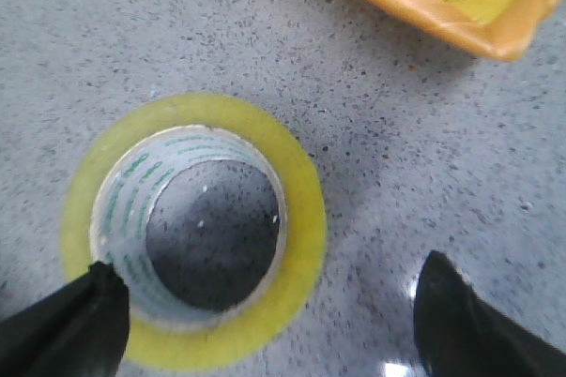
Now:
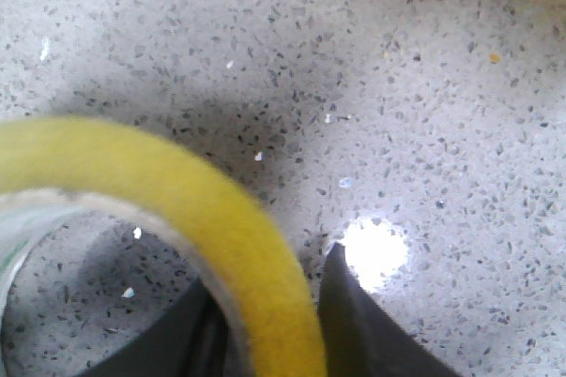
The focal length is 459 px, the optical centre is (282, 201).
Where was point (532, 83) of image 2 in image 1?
[436, 79]
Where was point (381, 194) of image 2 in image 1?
[347, 153]
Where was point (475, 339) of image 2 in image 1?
[413, 237]
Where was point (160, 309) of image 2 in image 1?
[219, 231]
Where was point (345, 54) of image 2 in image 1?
[320, 75]
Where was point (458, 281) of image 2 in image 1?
[399, 202]
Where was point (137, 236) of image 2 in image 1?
[204, 190]
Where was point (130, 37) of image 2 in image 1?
[197, 79]
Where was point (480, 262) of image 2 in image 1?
[412, 189]
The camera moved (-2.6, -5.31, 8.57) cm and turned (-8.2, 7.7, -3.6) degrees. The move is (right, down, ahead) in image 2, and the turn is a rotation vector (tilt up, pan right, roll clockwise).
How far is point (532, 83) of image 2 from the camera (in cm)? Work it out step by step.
In image 1: (436, 79)
Lens distortion: small
Without the rotation = (436, 79) rotated by (8.2, -7.7, 3.6) degrees = (385, 20)
Shift in x = 385 − 532 = -147 px
Pixels from centre = 385 − 282 = 103 px
Depth = (focal length × move right − pixels from centre × move ahead) / shift = (459 × (-2.6) − 103 × 8.57) / (-147) = (-1193.4 − 882.71) / (-147) = -2076.11 / (-147) = 14.1 cm
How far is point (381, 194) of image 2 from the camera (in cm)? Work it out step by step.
In image 1: (347, 153)
Lens distortion: small
Without the rotation = (347, 153) rotated by (8.2, -7.7, 3.6) degrees = (291, 88)
Shift in y = 88 − 194 = -106 px
Pixels from centre = 88 − 201 = -113 px
Depth = (focal length × move down − pixels from centre × move ahead) / shift = (459 × (-5.31) − (-113) × 8.57) / (-106) = (-2437.29 − (-968.41)) / (-106) = -1468.88 / (-106) = 13.9 cm
